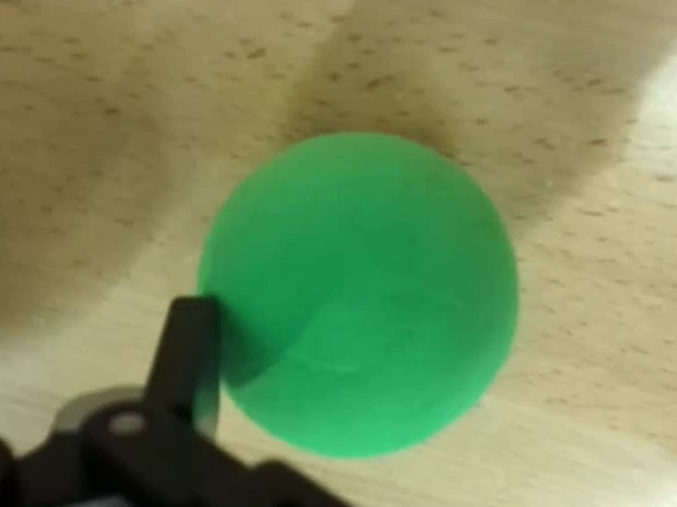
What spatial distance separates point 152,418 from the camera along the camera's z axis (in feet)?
0.354

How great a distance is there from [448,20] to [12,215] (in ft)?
0.367

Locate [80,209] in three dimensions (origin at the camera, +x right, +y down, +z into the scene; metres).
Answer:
(-0.061, -0.010, 0.206)

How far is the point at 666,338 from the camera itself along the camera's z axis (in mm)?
213

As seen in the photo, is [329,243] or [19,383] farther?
[19,383]

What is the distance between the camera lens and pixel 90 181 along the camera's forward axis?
0.662ft

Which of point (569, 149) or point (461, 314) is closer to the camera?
point (461, 314)

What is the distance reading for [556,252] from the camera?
0.202m

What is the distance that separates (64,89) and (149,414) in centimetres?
10.3

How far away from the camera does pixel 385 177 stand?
0.505 ft

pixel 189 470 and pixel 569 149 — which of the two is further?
pixel 569 149

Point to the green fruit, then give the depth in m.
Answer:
(361,277), 0.146 m

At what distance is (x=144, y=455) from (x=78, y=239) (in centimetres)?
12.1

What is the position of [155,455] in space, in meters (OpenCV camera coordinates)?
(-0.021, 0.024, 0.100)

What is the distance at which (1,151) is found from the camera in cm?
19.9

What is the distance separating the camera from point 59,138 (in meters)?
0.196

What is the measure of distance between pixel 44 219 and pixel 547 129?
0.388 feet

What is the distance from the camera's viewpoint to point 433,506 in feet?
0.859
